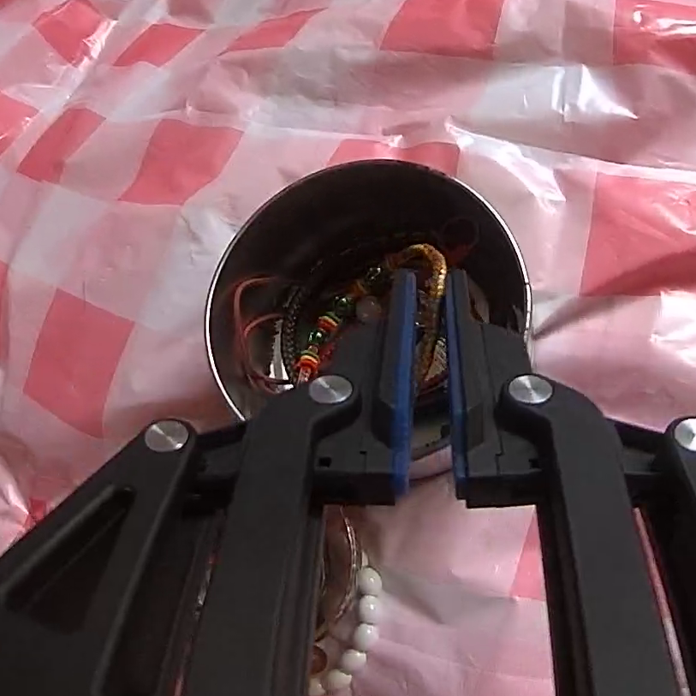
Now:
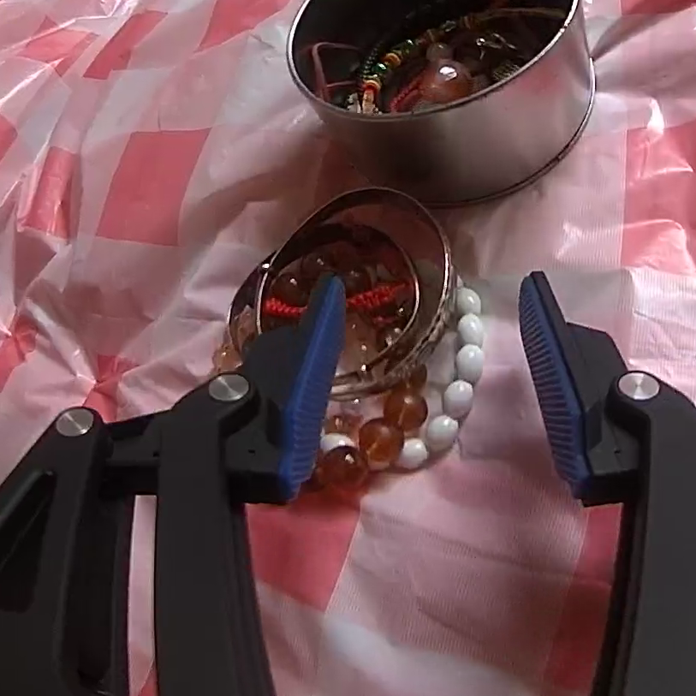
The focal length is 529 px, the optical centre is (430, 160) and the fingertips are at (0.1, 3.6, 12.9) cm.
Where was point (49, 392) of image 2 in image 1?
out of view
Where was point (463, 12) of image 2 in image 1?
[405, 266]
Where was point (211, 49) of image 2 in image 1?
[141, 207]
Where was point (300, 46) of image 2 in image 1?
[223, 288]
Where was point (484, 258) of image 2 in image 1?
[390, 548]
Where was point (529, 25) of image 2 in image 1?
[470, 307]
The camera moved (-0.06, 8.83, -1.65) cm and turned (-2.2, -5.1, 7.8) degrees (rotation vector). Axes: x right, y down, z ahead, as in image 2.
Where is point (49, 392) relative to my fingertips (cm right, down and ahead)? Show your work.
Match in image 1: out of view, so can't triangulate
Depth: about 18.6 cm
Right of the camera: about -18.3 cm
Down from the camera: about 11.1 cm
From the fingertips = (right, down, depth) - fingertips = (-18.3, 11.1, 18.6) - (0.1, 3.6, 12.9) = (-18.4, 7.5, 5.7) cm
Would the fingertips close on that exact spot? no
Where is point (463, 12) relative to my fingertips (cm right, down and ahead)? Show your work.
Match in image 1: (405, 266)
Lens distortion: small
Without the rotation = (405, 266) rotated by (2.2, 5.1, -7.8) degrees = (465, 244)
Shift in y = 244 - 12 = 232 px
Pixels from centre = 244 - 160 = 84 px
Depth = (focal length * move down - pixels from centre * move ahead) / shift = (529 * 8.83 - 84 * (-1.65)) / 232 = (4671.07 - (-138.6)) / 232 = 4809.67 / 232 = 20.7 cm
Right of the camera: about 1.3 cm
Down from the camera: about -6.0 cm
From the fingertips = (right, down, depth) - fingertips = (1.3, -6.0, 20.7) - (0.1, 3.6, 12.9) = (1.2, -9.6, 7.8) cm
Would the fingertips close on that exact spot? no
